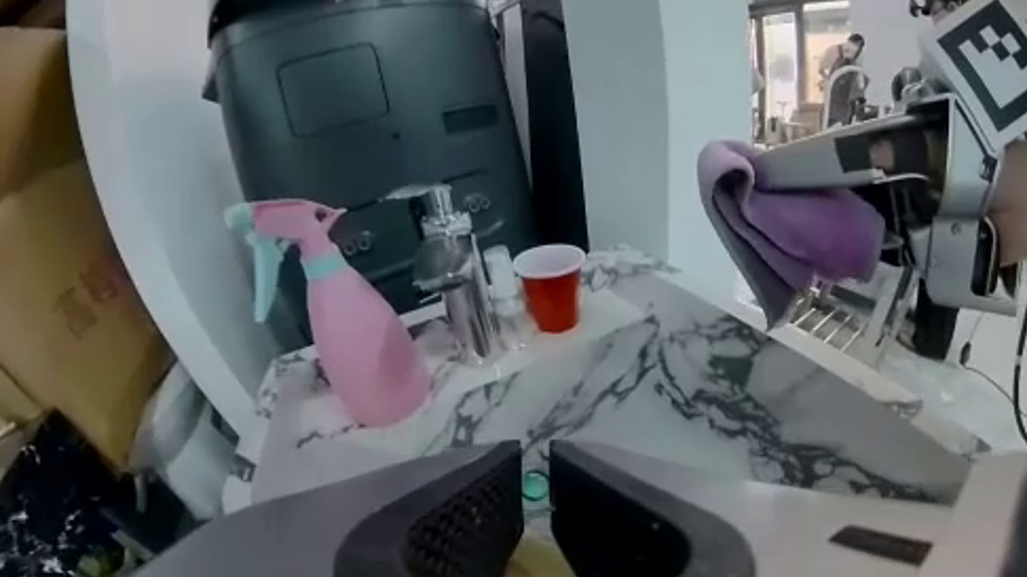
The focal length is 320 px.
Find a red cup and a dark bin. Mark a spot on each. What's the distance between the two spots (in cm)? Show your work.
Red cup: at (550, 284), depth ≈ 30.2 cm
Dark bin: at (375, 96), depth ≈ 42.7 cm
Difference in the image plane ≈ 40.3 cm
Depth difference = 42.7 - 30.2 = 12.5 cm
Total distance = √(difference in the image plane² + depth difference²) = √(40.3² + 12.5²) = 42.2 cm
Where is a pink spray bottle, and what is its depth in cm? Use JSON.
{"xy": [360, 334], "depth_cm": 22.2}
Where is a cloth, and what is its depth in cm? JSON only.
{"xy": [797, 216], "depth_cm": 15.3}
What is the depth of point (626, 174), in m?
0.492
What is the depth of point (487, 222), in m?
0.611
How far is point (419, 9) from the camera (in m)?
0.411
